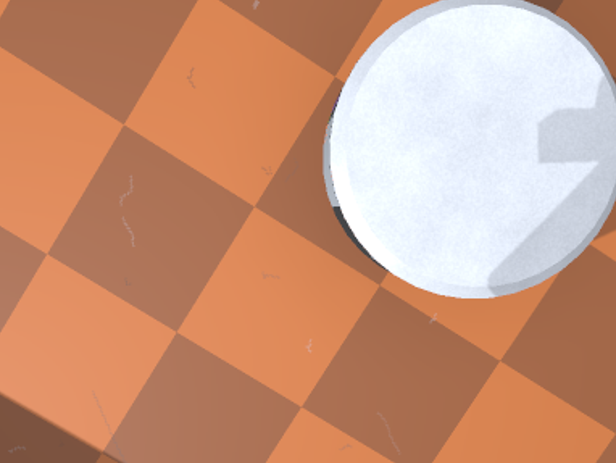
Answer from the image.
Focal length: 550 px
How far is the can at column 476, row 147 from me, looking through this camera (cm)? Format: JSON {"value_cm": 15.4}
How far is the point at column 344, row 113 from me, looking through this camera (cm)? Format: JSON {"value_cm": 15.4}
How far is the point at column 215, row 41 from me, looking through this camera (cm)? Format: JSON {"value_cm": 18.4}
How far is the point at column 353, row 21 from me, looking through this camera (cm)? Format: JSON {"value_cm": 18.6}
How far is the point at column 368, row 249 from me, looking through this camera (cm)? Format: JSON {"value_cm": 15.8}
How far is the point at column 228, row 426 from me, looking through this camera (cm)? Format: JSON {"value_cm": 19.0}
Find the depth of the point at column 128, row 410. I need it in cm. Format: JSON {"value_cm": 18.8}
